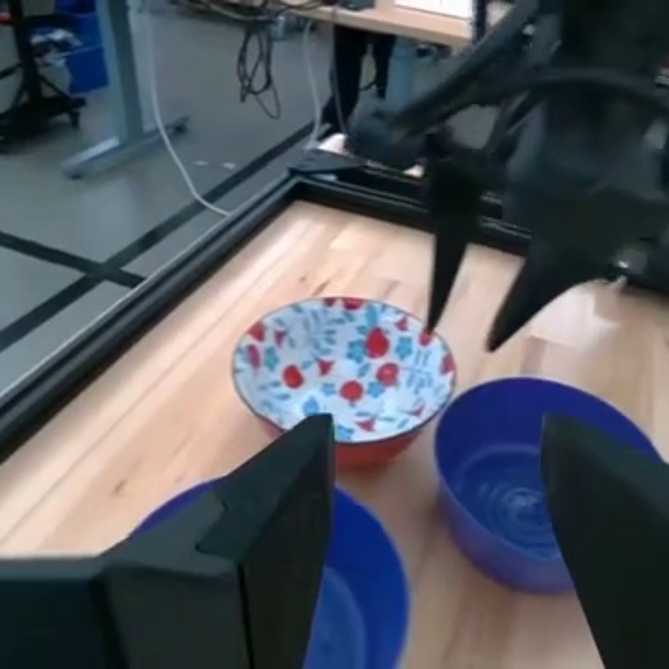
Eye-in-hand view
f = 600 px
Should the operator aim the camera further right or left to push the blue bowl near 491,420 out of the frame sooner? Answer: Left
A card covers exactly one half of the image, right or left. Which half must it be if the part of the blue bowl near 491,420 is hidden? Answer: Right
